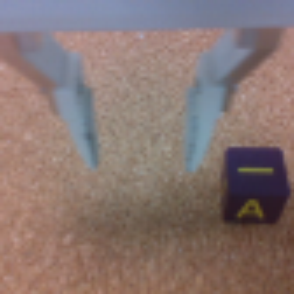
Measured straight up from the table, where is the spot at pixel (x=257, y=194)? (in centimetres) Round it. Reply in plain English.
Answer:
Its height is 3 cm.
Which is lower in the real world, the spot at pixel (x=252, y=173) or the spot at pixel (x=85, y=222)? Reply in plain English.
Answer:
It's the spot at pixel (x=85, y=222).
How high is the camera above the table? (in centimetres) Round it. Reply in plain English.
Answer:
The camera is at 22 cm.
